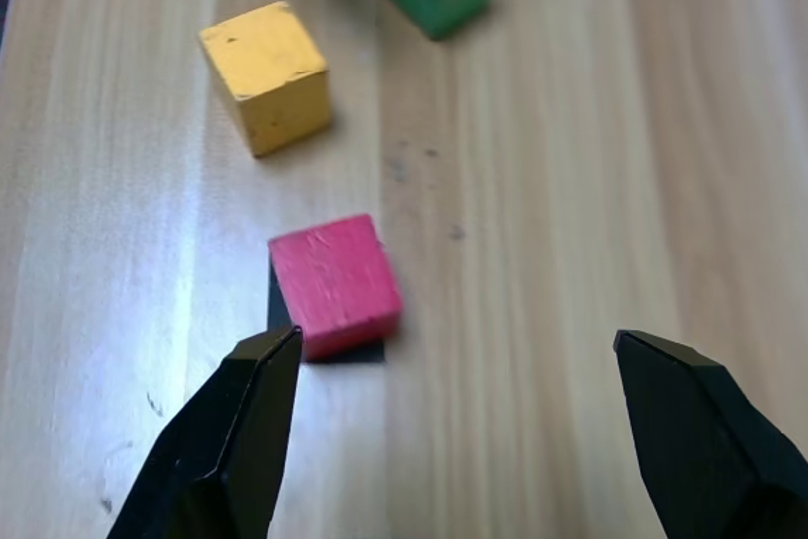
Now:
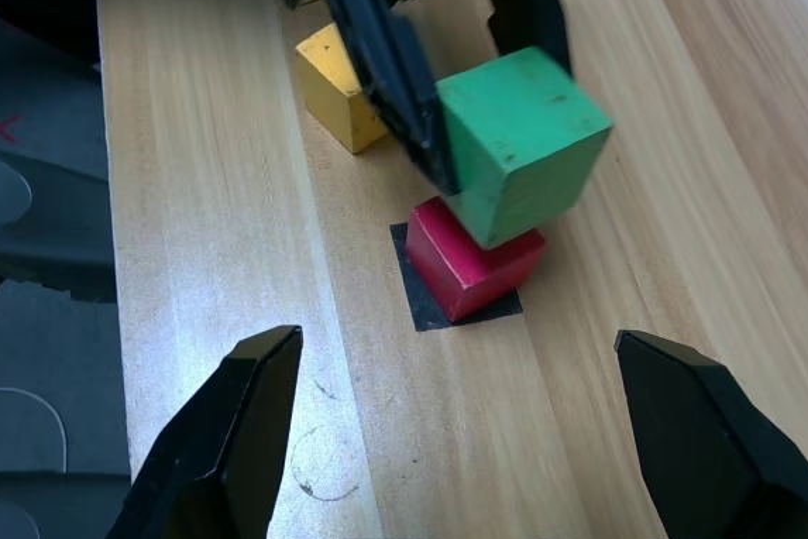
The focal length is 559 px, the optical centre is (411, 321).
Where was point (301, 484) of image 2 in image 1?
[101, 499]
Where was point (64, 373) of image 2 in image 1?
hidden
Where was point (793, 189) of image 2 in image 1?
[712, 286]
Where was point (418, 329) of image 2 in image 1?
hidden
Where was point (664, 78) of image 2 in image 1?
[613, 135]
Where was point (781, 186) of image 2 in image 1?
[701, 280]
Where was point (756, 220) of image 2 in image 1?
[662, 312]
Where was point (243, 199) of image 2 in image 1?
[123, 183]
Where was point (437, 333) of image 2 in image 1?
hidden
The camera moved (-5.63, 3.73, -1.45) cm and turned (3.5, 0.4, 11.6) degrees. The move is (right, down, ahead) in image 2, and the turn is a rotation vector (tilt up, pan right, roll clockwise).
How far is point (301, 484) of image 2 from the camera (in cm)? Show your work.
Match in image 1: (101, 499)
Lens distortion: small
Without the rotation = (101, 499) rotated by (-3.5, -0.4, -11.6) degrees = (135, 599)
Disparity in x = 135 − 301 = -166 px
Pixels from centre = 135 − 411 = -276 px
Depth = (focal length × move right − pixels from centre × move ahead) / disparity = (559 × (-5.63) − (-276) × (-1.45)) / (-166) = (-3147.17 − 400.2) / (-166) = -3547.37 / (-166) = 21.4 cm
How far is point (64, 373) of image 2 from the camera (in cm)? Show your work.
Match in image 1: hidden, so can't triangulate
Depth by eye ≈ 98.3 cm
